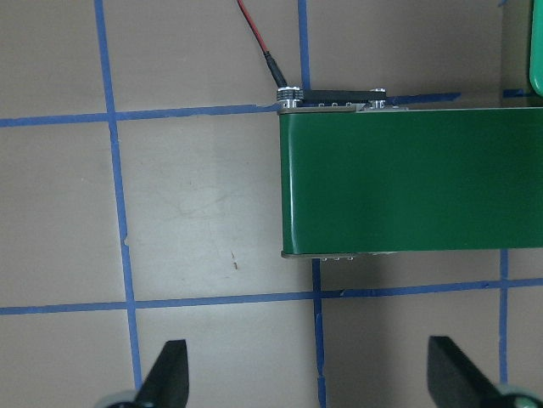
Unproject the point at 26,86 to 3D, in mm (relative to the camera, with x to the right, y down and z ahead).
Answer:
(-299, -144, 474)

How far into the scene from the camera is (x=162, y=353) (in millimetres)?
135

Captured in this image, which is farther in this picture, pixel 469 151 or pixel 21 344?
pixel 21 344

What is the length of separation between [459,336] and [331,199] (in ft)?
0.885

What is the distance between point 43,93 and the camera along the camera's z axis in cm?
47.5

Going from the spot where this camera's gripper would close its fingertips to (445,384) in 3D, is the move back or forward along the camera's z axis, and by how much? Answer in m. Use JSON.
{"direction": "back", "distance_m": 0.031}

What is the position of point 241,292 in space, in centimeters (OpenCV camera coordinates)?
(-4.2, 11.2, 50.6)

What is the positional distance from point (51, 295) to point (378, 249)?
0.414 metres

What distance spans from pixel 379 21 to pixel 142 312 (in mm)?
464

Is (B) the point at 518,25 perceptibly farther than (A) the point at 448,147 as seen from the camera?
Yes

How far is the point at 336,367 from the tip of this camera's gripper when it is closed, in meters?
0.396

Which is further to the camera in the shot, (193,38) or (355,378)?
(355,378)

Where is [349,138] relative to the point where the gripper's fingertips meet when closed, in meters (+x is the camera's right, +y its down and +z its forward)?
(0.066, -0.127, 0.252)

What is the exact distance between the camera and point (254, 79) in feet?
1.554

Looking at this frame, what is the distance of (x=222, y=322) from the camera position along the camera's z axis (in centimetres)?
51.1

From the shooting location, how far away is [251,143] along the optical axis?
48.3 centimetres

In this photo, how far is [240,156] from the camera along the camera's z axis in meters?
0.485

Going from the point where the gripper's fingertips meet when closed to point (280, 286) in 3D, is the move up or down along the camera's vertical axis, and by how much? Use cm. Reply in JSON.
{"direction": "down", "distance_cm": 4.7}

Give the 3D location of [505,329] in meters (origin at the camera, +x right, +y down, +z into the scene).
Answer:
(0.302, 0.161, 0.512)

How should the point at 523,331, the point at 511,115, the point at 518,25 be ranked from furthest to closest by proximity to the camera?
the point at 523,331 → the point at 518,25 → the point at 511,115

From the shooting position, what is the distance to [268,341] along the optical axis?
51.4cm

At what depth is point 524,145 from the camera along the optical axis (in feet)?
1.368

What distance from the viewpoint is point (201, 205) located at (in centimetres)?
49.2

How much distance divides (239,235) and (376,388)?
0.273m

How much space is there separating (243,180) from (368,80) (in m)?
0.194

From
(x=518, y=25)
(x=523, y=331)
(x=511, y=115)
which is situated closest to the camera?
(x=511, y=115)

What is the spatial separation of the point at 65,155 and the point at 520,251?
0.583 meters
